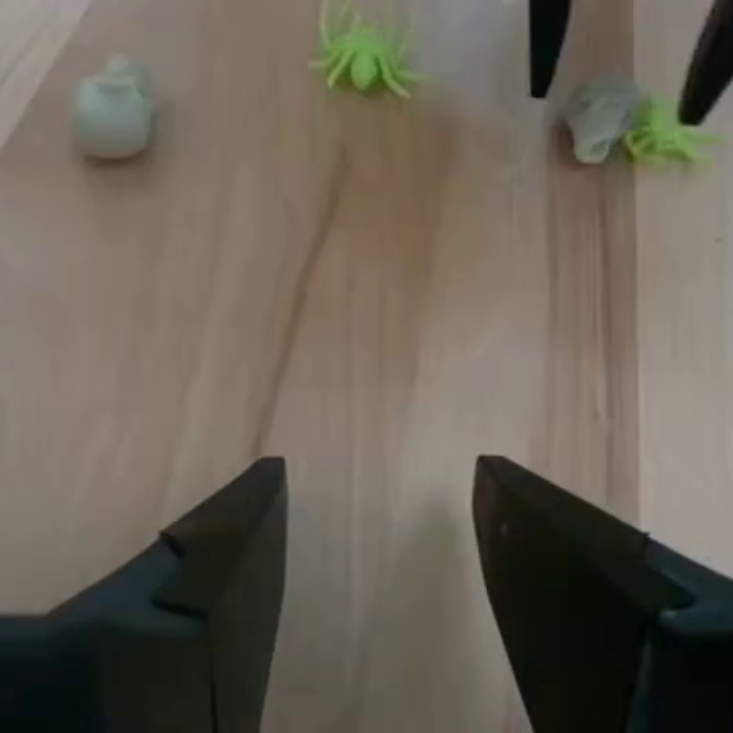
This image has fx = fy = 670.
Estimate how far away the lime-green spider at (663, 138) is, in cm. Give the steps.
Real span ~ 1.9 cm
Endpoints: (636, 121), (697, 161)
Span in pixels = sqrt((697 - 636)**2 + (161 - 121)**2) = 73 px
Depth = focal length * real span / span in pixels = 670 * 1.9 / 73 = 17.4 cm
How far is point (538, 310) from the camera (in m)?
0.14
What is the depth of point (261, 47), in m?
0.16
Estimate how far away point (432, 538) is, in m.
0.12
